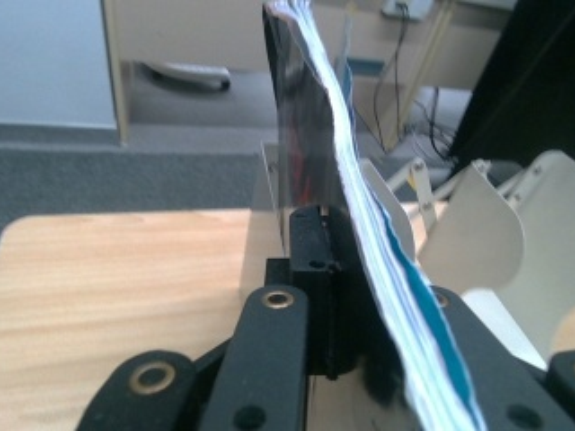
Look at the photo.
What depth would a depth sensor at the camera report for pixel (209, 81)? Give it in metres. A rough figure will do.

1.9 meters

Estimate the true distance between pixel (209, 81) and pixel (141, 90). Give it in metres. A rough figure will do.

0.3 meters

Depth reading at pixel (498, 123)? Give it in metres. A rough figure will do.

1.4 meters

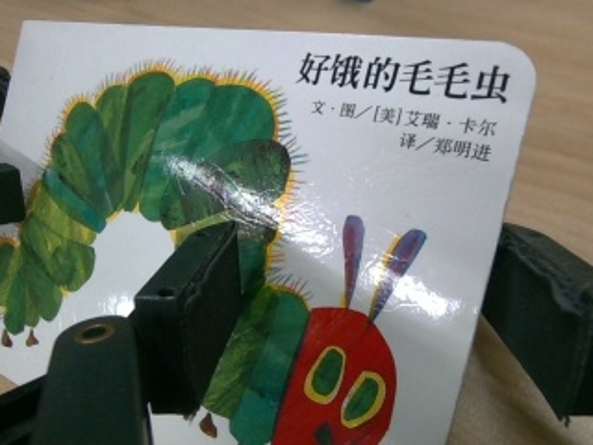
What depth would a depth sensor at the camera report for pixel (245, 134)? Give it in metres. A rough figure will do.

0.1 meters

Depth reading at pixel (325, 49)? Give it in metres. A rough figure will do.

0.1 meters

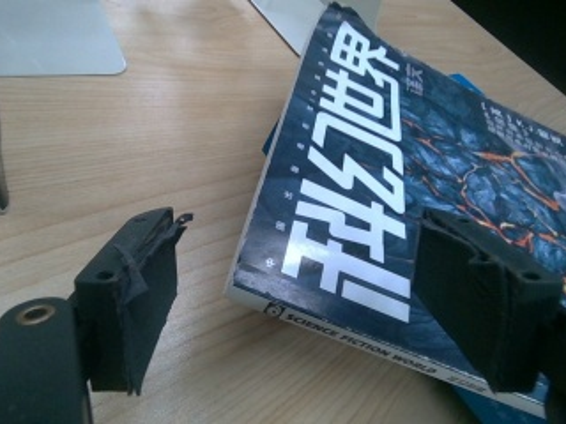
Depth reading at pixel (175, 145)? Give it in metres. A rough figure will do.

0.2 meters

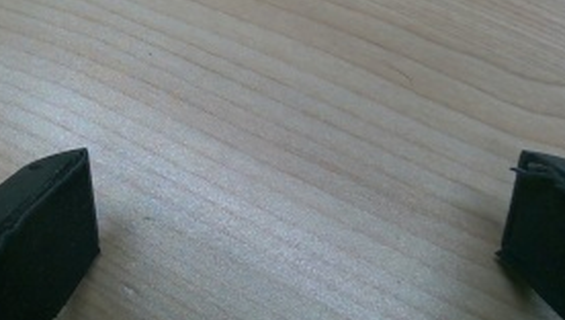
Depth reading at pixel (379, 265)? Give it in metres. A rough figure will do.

0.1 meters

